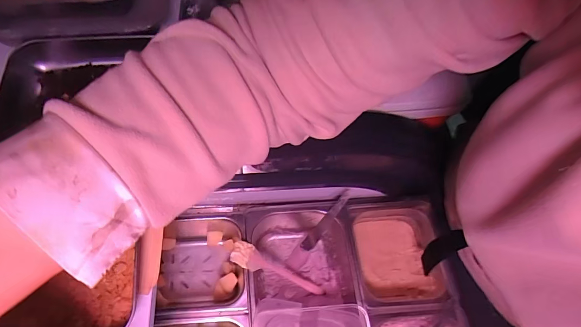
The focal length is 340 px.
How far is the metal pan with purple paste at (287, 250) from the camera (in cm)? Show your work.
Opposite edges: (253, 276), (353, 276)
Actual span ≈ 18.0 cm
Apparent span = 353 − 253 = 100 px
Distance = focal length × actual span / apparent span = 340 × 18.0 / 100 = 61.2 cm
